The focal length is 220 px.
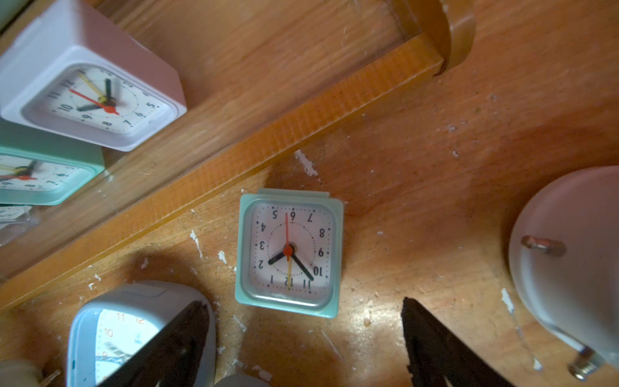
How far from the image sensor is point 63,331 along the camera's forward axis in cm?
20.1

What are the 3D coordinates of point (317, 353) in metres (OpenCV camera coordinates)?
(0.010, 0.104, 0.146)

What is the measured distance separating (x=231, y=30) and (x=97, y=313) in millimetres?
216

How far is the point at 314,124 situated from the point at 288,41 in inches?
2.69

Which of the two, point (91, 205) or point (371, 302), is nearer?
point (371, 302)

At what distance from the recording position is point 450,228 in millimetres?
128

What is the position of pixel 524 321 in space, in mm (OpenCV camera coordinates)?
(123, 69, 120)

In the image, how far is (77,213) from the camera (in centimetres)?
19.2

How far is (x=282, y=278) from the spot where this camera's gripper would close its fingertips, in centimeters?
3.0

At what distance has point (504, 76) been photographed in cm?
12.3

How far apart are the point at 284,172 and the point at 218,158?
0.045 metres

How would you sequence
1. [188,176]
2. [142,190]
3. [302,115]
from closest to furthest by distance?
[302,115], [188,176], [142,190]

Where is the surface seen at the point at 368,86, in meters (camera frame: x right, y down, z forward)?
(0.036, -0.052, 0.119)

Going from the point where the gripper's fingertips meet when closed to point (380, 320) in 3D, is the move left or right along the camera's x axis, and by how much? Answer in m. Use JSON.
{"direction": "right", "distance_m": 0.049}

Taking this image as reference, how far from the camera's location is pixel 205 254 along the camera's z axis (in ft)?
0.548

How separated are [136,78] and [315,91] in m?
0.102

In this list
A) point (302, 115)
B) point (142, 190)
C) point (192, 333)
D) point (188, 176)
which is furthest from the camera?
point (142, 190)

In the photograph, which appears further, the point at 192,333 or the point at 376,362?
the point at 376,362

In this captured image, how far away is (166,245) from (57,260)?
0.087 metres

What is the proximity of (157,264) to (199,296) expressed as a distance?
0.048 meters

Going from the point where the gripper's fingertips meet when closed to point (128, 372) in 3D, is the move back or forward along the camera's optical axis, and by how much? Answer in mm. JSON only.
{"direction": "back", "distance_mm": 35}

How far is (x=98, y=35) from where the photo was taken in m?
0.101

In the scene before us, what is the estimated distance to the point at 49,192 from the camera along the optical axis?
163 millimetres

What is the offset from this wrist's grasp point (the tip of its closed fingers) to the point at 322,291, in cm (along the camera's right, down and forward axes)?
(1.0, 0.1, 2.2)

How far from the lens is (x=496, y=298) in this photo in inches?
4.85

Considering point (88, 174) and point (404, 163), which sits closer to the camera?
point (404, 163)

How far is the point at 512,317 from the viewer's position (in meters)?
0.122
